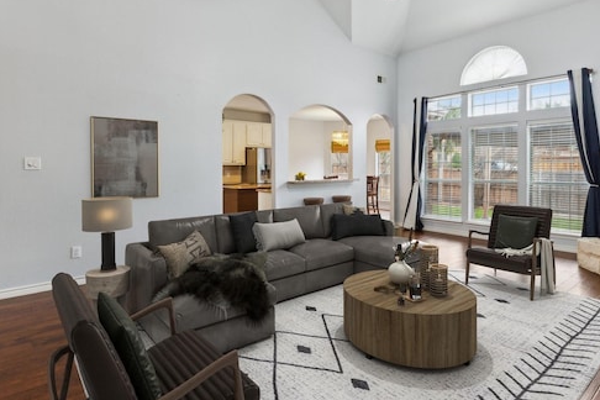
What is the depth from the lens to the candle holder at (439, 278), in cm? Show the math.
Edges: (438, 263), (438, 297)
True size across the view ≈ 24.9 cm
Apparent size = 297 - 263 = 34 px
Focal length ≈ 370 px
Distance = focal length * true size / apparent size = 370 * 24.9 / 34 = 271.0 cm
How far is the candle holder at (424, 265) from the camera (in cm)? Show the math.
Edges: (429, 244), (426, 289)
True size across the view ≈ 36.5 cm
Apparent size = sqrt((429 - 426)^2 + (289 - 244)^2) = 45 px
Distance = focal length * true size / apparent size = 370 * 36.5 / 45 = 300.1 cm
